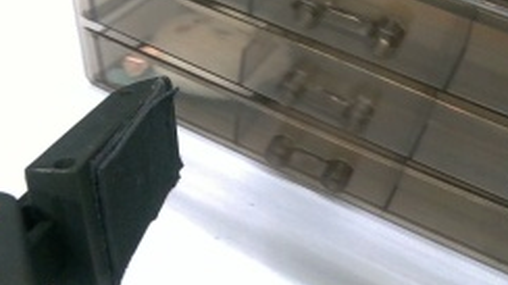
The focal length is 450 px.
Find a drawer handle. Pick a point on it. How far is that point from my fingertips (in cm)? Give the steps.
Where the fingertips would meet: at (346, 124), depth ≈ 11.2 cm
Drawer handle: at (286, 157), depth ≈ 19.0 cm
Forward = object depth - fingertip depth = 19.0 - 11.2 = 7.8 cm
Right of the fingertips ≈ -1.9 cm
Down from the fingertips ≈ 2.0 cm
Distance = √(forward² + right² + down²) = √(7.8² + (-1.9)² + 2.0²) = 8.3 cm
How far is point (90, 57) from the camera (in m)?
0.207
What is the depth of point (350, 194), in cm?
18.9
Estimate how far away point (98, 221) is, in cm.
6.9
